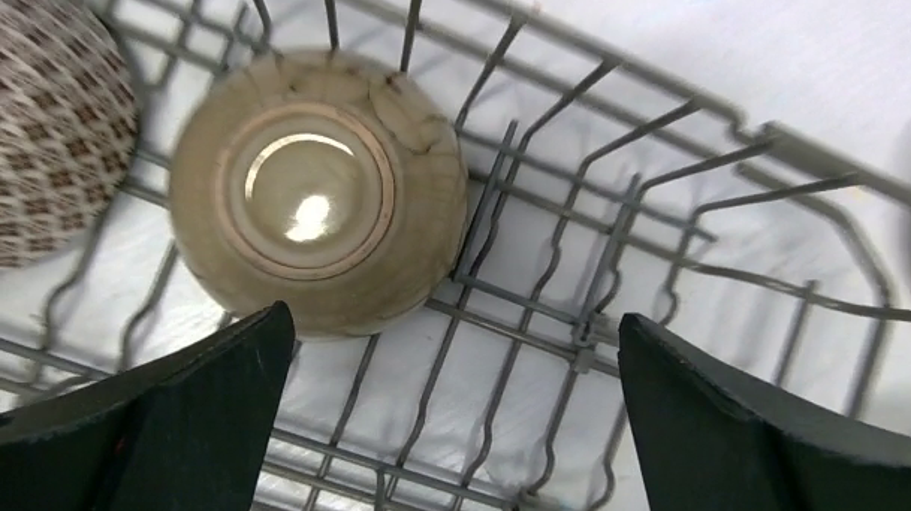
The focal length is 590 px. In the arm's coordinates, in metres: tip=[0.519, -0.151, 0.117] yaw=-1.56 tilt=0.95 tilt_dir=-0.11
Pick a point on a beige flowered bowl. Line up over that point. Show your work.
Beige flowered bowl: pixel (317, 177)
Where the gripper would land: (424, 310)
Offset right in the image ≈ -0.039 m
Offset up in the image ≈ 0.042 m
Image right, in the arm's axes = (cos(yaw), sin(yaw)) = (cos(-1.56), sin(-1.56)) = (0.011, -1.000)
Image up, in the arm's axes = (-sin(yaw), cos(yaw)) = (1.000, 0.011)
Move = offset right × image right + offset up × image up = -0.039 × (0.011, -1.000) + 0.042 × (1.000, 0.011) = (0.042, 0.039) m
Goal = tip + move = (0.519, -0.151) + (0.042, 0.039) = (0.561, -0.112) m
Distance to move = √(0.042² + 0.039²) = 0.057 m
Already lined up (within 0.02 m)? 0.057 ≥ 0.02, so no
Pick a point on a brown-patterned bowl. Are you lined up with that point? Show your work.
Brown-patterned bowl: pixel (68, 105)
Where the gripper would land: (424, 310)
Offset right in the image ≈ -0.121 m
Offset up in the image ≈ 0.067 m
Image right, in the arm's axes = (cos(yaw), sin(yaw)) = (cos(-1.56), sin(-1.56)) = (0.011, -1.000)
Image up, in the arm's axes = (-sin(yaw), cos(yaw)) = (1.000, 0.011)
Move = offset right × image right + offset up × image up = -0.121 × (0.011, -1.000) + 0.067 × (1.000, 0.011) = (0.066, 0.122) m
Goal = tip + move = (0.519, -0.151) + (0.066, 0.122) = (0.585, -0.029) m
Distance to move = √(0.066² + 0.122²) = 0.139 m
Lined up (within 0.02 m)? 0.139 ≥ 0.02, so no
